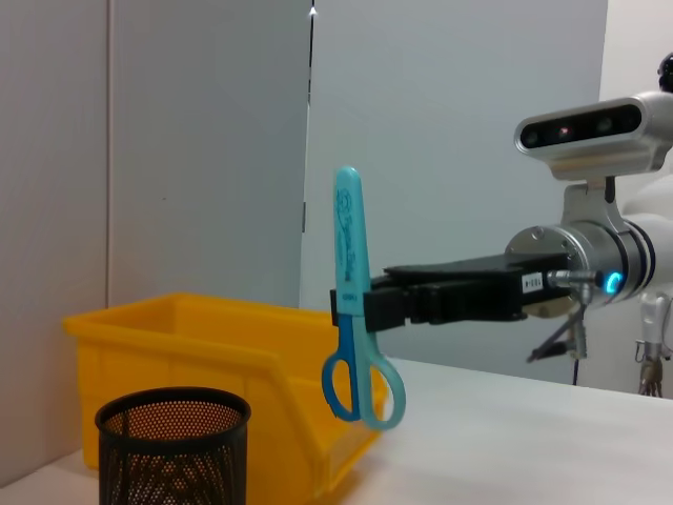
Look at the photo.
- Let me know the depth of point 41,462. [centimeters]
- 51.3 cm.
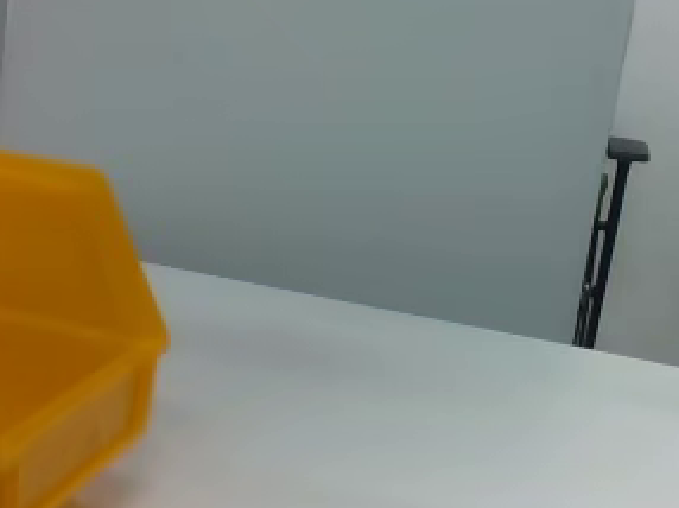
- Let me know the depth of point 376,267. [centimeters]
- 95.4 cm.
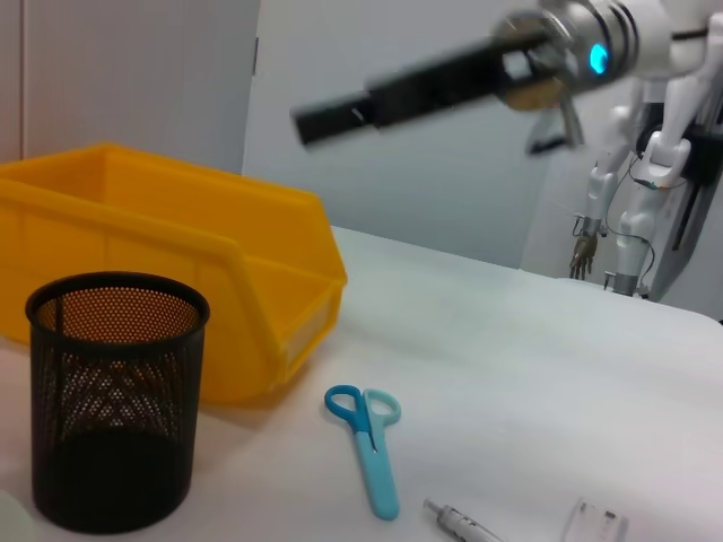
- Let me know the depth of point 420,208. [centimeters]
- 91.8 cm.
